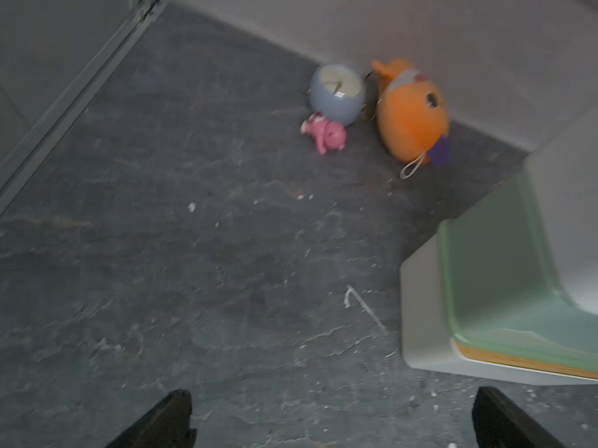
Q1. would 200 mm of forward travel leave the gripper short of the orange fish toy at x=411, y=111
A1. Yes.

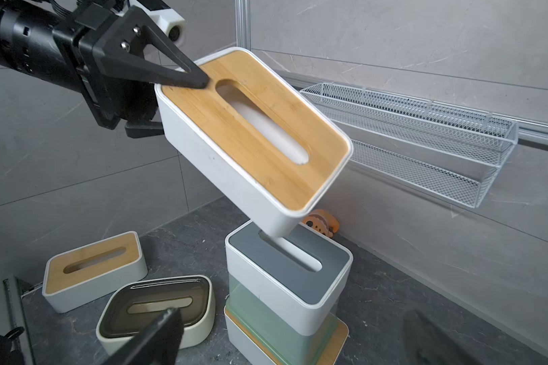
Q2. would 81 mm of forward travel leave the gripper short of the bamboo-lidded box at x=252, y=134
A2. Yes.

